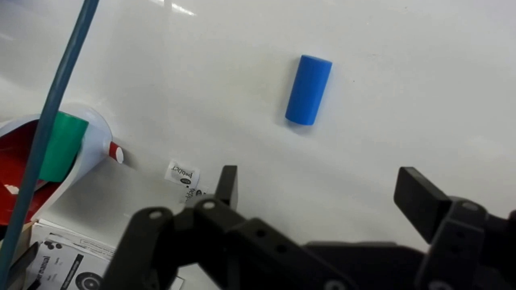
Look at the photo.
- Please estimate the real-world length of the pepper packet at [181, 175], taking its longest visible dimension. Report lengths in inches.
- Around 1.5 in
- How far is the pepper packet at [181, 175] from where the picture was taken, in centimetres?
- Around 34.6 cm
